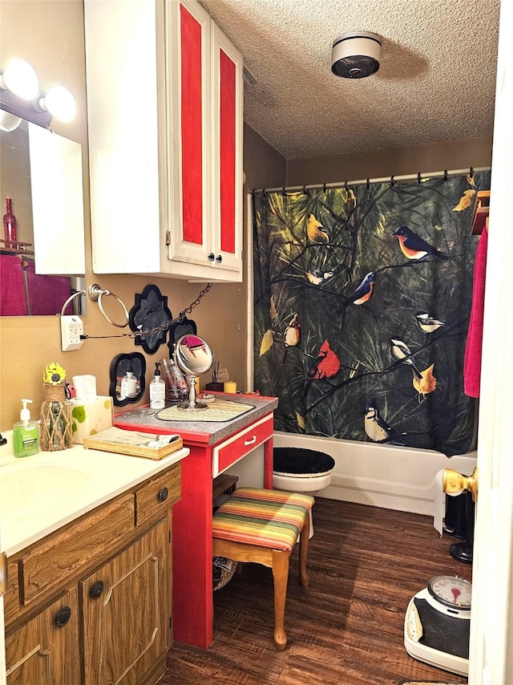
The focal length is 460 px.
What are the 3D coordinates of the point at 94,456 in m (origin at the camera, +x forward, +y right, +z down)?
(1.46, -0.51, 0.36)

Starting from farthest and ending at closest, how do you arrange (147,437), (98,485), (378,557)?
(378,557)
(147,437)
(98,485)

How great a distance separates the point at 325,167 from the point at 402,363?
1777 mm

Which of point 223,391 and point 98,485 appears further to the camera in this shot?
point 223,391

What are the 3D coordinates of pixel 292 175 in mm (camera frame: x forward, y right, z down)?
(3809, 294, -1378)

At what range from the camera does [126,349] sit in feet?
6.68

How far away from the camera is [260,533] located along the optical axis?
1742mm

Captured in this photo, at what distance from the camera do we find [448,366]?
2.78m

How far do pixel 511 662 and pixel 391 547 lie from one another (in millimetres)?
2203

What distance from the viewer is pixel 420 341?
9.30ft

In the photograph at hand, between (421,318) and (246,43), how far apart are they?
1762mm

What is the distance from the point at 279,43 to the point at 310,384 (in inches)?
77.6

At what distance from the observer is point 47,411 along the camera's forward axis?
1.50 m

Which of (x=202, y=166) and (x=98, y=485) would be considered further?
(x=202, y=166)

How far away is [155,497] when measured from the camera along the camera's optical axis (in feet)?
4.62

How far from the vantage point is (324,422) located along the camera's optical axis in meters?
3.14

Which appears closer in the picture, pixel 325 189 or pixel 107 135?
pixel 107 135

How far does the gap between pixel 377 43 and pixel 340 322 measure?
1.55 metres

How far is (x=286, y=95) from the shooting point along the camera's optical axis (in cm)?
261

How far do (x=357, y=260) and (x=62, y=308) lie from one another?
1.91 meters

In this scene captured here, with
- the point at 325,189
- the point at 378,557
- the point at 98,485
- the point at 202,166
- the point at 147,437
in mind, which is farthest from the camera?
the point at 325,189

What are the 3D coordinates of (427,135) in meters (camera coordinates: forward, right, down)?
(3.24, 1.20, -1.45)

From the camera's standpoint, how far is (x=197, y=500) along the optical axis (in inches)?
66.2
